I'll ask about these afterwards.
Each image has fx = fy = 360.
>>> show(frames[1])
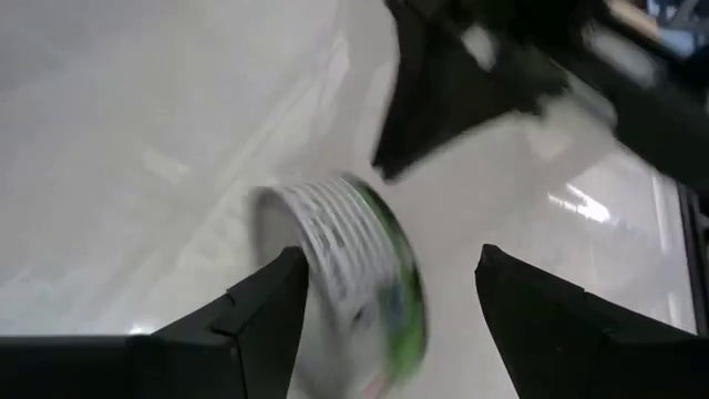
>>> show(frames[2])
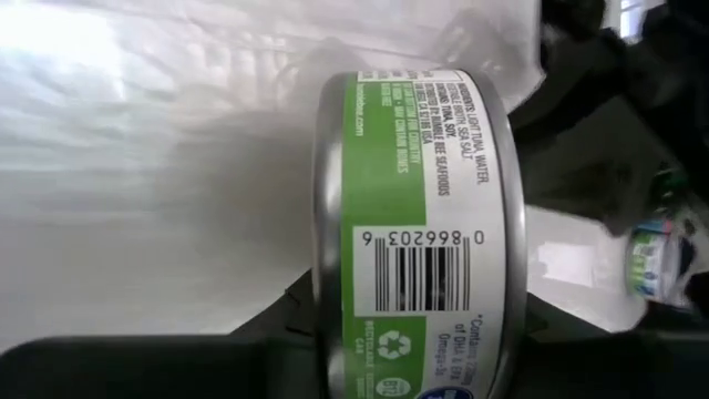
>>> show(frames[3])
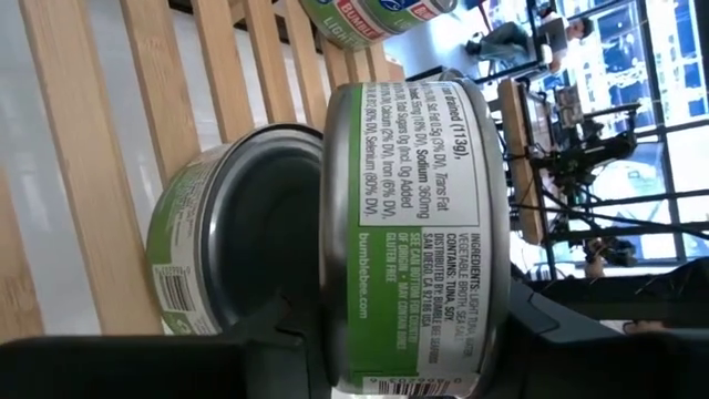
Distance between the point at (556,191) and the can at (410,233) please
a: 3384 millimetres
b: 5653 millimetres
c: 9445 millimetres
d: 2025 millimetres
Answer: d
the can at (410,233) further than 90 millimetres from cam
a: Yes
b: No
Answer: b
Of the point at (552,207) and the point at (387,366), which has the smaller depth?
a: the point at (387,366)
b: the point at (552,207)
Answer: a
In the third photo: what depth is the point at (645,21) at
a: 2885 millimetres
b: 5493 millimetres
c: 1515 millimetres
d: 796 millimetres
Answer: a
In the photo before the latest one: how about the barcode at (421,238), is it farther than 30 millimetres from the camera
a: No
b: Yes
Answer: b
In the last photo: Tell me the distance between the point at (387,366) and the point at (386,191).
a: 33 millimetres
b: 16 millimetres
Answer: a
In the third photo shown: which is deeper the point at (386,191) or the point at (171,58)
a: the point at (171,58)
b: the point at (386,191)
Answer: a
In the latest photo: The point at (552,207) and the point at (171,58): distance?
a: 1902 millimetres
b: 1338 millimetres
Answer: a
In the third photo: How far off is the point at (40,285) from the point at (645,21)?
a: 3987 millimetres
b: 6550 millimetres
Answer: a
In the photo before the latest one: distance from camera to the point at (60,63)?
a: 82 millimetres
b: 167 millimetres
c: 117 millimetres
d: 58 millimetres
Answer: a
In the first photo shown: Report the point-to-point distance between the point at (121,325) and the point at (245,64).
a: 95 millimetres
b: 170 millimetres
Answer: b
